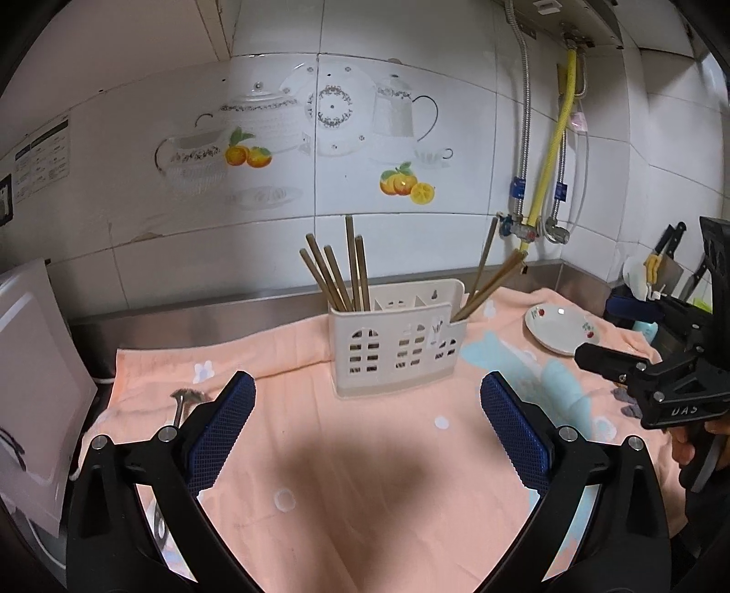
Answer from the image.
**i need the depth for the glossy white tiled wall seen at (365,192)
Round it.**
around 40 centimeters

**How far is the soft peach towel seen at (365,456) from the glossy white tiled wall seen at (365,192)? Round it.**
around 36 centimeters

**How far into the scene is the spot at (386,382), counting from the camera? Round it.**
around 37 centimeters

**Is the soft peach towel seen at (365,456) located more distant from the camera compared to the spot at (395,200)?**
no

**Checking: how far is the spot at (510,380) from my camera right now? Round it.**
around 41 centimeters

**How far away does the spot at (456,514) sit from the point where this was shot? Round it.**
around 22 centimeters

